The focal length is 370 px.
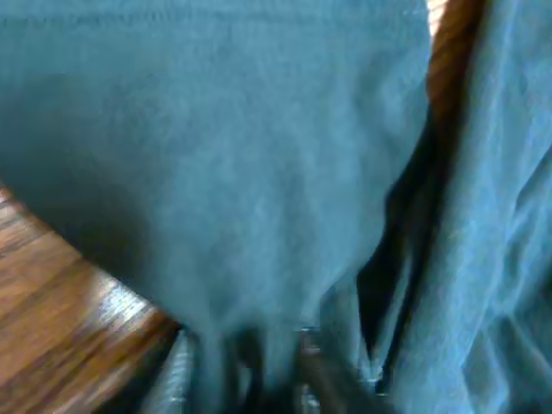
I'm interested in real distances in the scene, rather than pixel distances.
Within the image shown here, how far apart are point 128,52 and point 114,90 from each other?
0.011 meters

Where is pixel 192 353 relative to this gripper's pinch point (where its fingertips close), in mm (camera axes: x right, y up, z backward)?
(-15, -7, -9)

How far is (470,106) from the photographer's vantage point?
0.165 metres

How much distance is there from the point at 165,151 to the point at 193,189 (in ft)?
0.043

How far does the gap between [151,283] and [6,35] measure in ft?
0.224

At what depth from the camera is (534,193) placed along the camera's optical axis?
0.675ft

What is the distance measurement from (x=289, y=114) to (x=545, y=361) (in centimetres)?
17.3

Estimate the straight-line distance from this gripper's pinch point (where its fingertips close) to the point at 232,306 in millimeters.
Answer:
17

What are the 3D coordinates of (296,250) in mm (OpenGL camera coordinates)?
(6, -14, -123)

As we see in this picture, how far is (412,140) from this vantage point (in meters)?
0.158

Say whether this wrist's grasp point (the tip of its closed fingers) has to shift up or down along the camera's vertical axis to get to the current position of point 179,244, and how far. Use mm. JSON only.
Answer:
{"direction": "up", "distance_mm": 24}

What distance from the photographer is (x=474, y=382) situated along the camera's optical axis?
0.553 ft

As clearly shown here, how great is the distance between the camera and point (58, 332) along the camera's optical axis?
0.286 feet

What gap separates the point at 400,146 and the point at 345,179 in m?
0.033

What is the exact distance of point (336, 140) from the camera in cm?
13.6

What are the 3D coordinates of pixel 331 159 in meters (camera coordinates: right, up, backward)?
(0.019, 0.017, -0.134)

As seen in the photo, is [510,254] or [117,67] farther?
[510,254]

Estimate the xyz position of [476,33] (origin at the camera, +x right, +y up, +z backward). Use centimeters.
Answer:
(9.3, 8.1, -18.1)

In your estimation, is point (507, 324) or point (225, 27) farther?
point (507, 324)

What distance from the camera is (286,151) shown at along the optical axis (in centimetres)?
12.3

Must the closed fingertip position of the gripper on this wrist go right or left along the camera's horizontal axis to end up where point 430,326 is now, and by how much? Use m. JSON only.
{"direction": "right", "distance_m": 0.062}

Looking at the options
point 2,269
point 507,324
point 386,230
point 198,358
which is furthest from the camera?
point 507,324

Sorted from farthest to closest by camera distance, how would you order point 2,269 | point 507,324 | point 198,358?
point 507,324 > point 198,358 > point 2,269

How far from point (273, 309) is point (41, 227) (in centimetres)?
6.9

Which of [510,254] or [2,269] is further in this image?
[510,254]

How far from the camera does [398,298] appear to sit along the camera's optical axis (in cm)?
14.0

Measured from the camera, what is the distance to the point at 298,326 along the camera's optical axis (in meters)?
0.122
